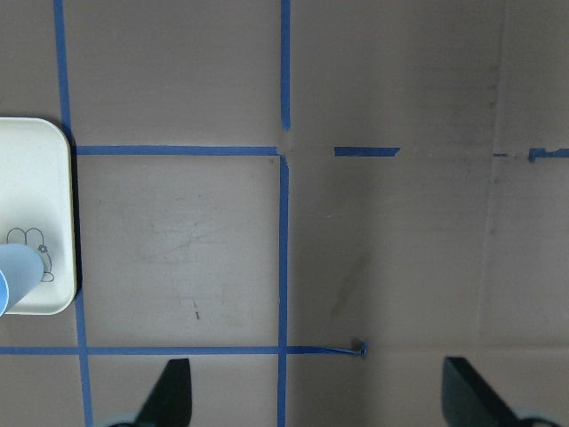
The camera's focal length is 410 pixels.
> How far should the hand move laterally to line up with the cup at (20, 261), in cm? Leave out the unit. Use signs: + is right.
-29
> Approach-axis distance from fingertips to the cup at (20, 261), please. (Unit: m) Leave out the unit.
0.27
